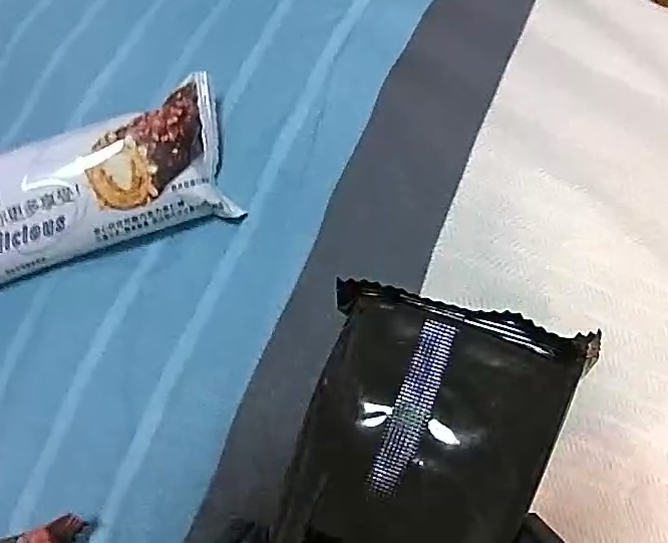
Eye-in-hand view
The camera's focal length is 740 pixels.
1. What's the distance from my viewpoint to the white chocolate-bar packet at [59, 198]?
I'd estimate 0.197m.
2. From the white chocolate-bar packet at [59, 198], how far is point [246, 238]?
Somewhere around 0.054m.
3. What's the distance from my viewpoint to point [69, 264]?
Depth: 0.211m.
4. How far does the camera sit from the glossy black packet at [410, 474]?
It's roughly 0.131m from the lens.
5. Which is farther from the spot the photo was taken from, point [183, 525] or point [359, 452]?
Farther: point [183, 525]
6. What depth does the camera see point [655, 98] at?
I'd say 0.237m.
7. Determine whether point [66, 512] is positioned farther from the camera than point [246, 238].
No.
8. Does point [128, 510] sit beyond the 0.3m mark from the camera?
No.
